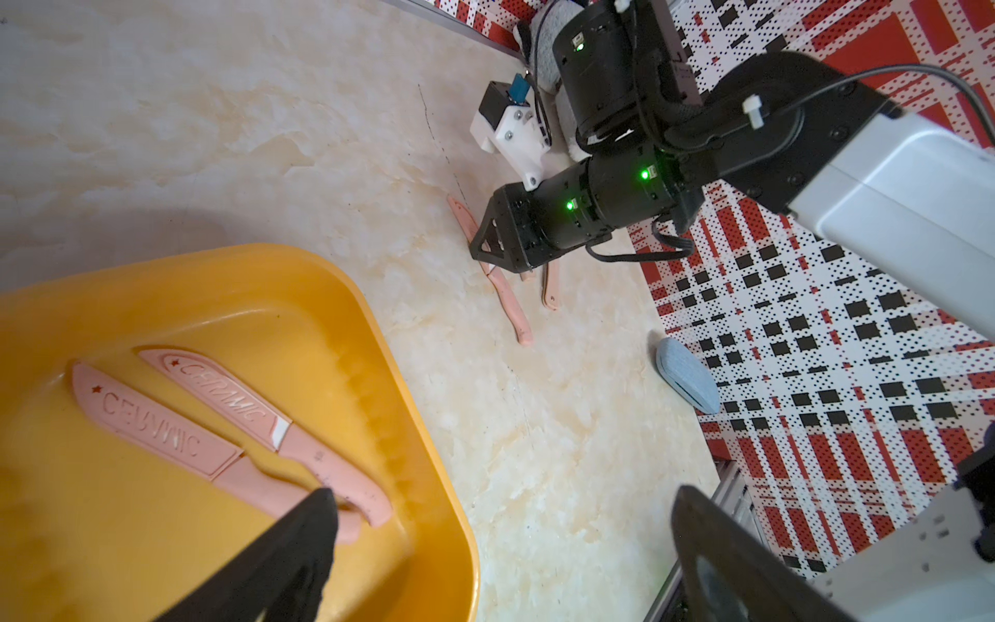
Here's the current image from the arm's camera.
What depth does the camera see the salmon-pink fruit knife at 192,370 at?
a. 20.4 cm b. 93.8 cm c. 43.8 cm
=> a.
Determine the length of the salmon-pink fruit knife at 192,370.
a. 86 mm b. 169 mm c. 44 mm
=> b.
